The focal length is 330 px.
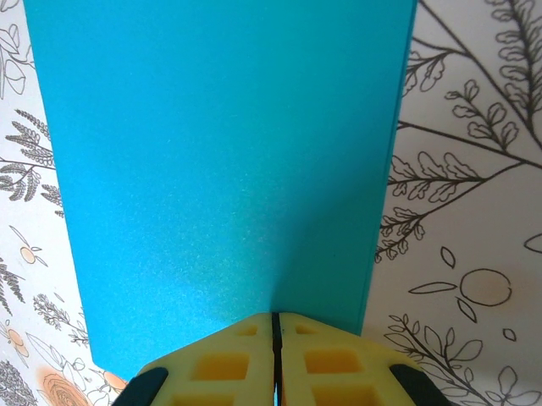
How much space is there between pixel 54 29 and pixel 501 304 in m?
0.126

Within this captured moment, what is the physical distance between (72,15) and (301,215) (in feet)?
0.254

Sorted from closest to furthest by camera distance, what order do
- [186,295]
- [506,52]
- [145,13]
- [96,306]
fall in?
[506,52] → [145,13] → [186,295] → [96,306]

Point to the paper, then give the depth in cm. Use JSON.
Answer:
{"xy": [219, 170], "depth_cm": 8.1}

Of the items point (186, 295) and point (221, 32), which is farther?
point (186, 295)

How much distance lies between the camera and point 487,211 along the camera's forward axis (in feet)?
0.202

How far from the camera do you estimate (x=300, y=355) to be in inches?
2.64

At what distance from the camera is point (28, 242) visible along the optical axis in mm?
132

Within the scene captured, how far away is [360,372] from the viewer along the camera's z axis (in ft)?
0.207

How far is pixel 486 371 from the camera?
0.073 m

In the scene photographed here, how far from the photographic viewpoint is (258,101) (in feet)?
0.234

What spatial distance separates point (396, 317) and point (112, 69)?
9.4 cm

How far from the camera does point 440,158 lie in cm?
6.2

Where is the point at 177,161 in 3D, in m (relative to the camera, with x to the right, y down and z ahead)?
(-0.025, -0.011, 0.086)

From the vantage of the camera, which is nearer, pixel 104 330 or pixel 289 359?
pixel 289 359

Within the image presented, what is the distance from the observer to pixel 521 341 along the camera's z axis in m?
0.068

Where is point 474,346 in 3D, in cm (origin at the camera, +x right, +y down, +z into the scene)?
(4.4, 3.2, 7.2)

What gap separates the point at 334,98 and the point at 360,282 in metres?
0.042
